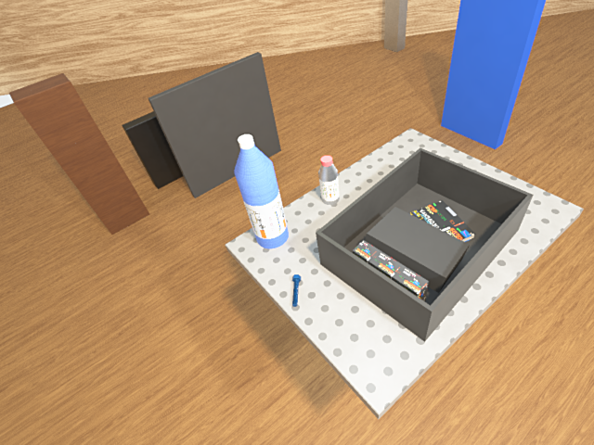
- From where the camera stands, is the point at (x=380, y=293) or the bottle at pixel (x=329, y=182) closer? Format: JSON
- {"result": "point at (x=380, y=293)"}
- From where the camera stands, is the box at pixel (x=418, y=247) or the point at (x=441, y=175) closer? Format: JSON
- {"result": "box at pixel (x=418, y=247)"}
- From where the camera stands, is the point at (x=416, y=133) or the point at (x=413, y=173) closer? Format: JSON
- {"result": "point at (x=413, y=173)"}
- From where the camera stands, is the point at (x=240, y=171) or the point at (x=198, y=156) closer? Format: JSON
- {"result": "point at (x=240, y=171)"}
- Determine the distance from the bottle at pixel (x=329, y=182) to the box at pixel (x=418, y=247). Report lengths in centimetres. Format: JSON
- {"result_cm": 30.6}
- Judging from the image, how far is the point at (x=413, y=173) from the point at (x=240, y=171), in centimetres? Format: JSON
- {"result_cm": 49.0}
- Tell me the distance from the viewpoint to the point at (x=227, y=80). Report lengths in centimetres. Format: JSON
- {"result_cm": 223.5}
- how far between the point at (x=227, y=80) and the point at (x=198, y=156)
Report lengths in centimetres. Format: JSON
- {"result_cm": 49.6}
